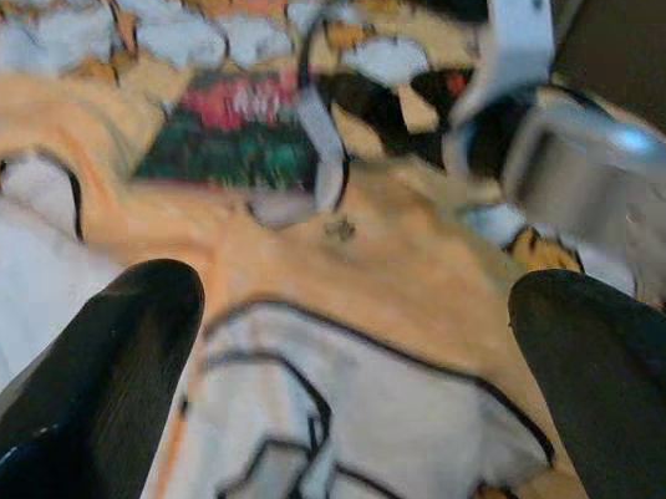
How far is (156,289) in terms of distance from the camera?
8.3 cm

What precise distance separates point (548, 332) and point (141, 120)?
0.405 metres

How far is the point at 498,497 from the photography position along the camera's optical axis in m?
0.331

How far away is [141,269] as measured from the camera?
0.294ft

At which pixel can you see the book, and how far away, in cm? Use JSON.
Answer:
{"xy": [239, 130], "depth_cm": 42.3}

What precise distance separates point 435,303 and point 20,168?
300 millimetres

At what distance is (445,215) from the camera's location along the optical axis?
0.367 metres

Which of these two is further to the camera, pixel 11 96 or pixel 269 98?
pixel 269 98

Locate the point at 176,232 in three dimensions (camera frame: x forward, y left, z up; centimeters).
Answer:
(33.0, 10.3, 1.1)

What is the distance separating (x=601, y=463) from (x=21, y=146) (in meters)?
0.399

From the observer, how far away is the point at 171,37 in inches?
22.67

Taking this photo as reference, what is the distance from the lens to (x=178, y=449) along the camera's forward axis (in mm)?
253

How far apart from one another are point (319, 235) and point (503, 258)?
0.128m

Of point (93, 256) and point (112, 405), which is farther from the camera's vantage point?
point (93, 256)

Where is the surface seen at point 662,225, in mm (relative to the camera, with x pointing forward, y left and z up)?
(210, -134, 10)

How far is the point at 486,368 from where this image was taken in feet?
0.964

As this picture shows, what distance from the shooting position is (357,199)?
1.222ft

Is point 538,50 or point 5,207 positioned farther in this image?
point 5,207
